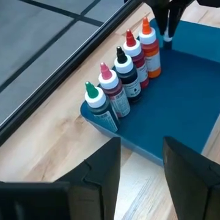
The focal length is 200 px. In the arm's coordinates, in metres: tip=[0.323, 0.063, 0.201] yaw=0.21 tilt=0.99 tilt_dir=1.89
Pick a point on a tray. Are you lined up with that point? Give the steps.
Tray: at (197, 97)
Spot straight below the gripper: (155, 212)
Error right in the picture ≈ 0.091 m
Error up in the picture ≈ 0.181 m
Picture right, in the arm's axes = (cos(yaw), sin(yaw)) = (cos(0.21), sin(0.21)) = (0.978, 0.208)
Picture up, in the arm's axes = (-sin(yaw), cos(yaw)) = (-0.208, 0.978)
Move = error right × picture right + error up × picture up = 0.091 × (0.978, 0.208) + 0.181 × (-0.208, 0.978) = (0.051, 0.196) m
Target = tip + move = (0.323, 0.063) + (0.051, 0.196) = (0.374, 0.259) m
Distance to move = √(0.051² + 0.196²) = 0.203 m
Lined up (within 0.02 m)? 0.203 ≥ 0.02, so no
